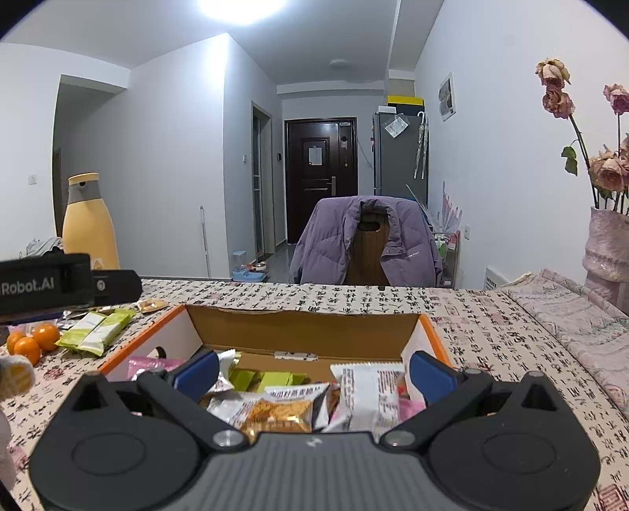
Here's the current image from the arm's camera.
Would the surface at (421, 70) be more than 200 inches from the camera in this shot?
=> No.
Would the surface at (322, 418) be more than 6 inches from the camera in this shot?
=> Yes.
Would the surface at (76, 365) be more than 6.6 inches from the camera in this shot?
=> Yes.
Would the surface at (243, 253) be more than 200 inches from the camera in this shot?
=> No.
